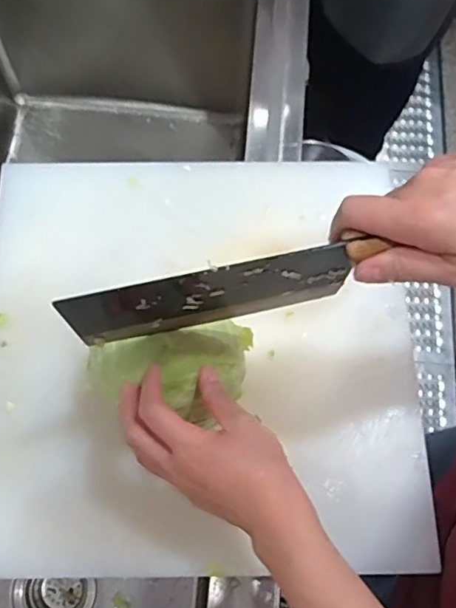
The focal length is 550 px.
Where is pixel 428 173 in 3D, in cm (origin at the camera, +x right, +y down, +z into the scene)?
(11.2, -7.2, 32.2)

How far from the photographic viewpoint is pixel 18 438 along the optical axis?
50.7 cm

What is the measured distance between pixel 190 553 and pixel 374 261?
0.316 meters

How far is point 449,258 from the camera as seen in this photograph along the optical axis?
31.7cm

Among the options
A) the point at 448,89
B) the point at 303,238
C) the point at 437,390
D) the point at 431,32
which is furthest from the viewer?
the point at 448,89

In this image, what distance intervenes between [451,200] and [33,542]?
42.5 cm

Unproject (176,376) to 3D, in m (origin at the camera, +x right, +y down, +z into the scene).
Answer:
(-0.040, 0.057, 0.423)

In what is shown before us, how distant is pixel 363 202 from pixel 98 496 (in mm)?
347

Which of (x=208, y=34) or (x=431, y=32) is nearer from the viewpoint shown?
(x=208, y=34)

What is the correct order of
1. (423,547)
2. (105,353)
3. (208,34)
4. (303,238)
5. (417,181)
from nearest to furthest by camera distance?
(417,181)
(105,353)
(423,547)
(303,238)
(208,34)

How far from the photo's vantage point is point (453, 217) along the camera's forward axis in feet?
1.003

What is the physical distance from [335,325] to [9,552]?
371mm

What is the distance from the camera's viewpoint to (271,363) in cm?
54.3

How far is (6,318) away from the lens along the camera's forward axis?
21.99 inches

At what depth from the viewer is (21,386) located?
0.532 meters

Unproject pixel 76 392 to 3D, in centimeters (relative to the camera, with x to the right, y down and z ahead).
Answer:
(-14.9, 8.7, 52.8)

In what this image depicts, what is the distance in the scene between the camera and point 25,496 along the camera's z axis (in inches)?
18.87

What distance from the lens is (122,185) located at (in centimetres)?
61.4

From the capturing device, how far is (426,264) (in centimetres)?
32.1

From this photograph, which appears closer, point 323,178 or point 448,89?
point 323,178

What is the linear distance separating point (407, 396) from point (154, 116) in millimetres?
688

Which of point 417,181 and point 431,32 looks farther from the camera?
point 431,32

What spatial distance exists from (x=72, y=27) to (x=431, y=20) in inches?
24.22
